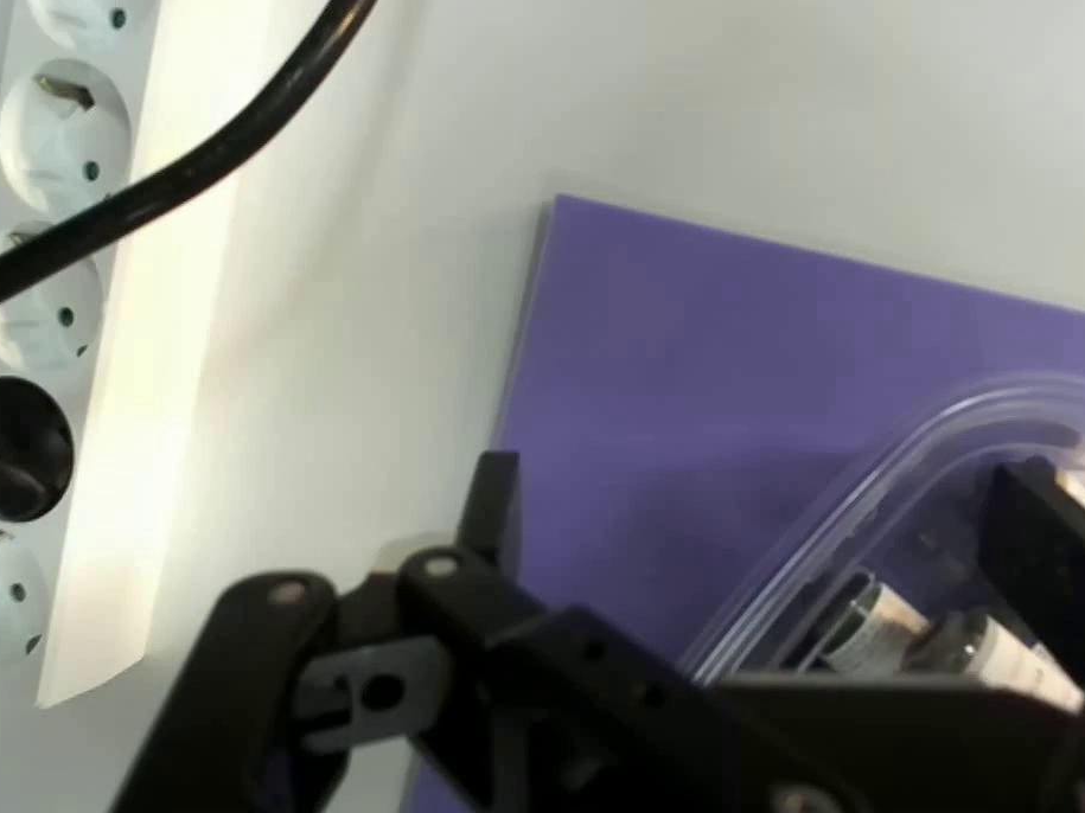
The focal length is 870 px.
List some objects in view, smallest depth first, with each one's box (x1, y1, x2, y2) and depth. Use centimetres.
- small glass vial: [902, 610, 1084, 711], 18.1 cm
- small glass vial: [816, 571, 927, 678], 20.2 cm

